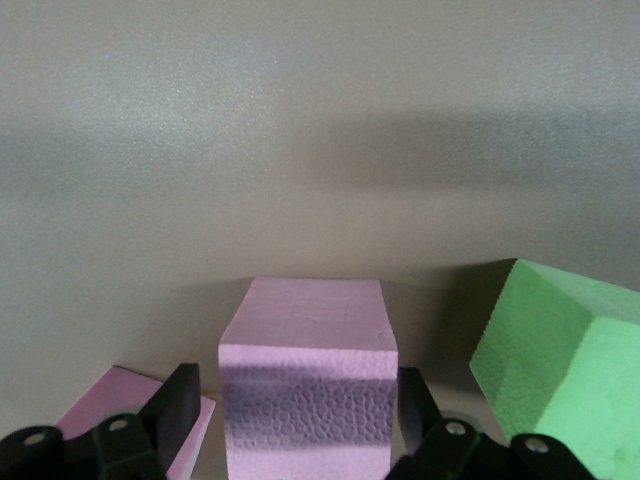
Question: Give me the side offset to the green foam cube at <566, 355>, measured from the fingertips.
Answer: 93 millimeters to the right

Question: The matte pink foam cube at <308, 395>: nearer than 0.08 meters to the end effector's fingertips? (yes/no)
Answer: yes

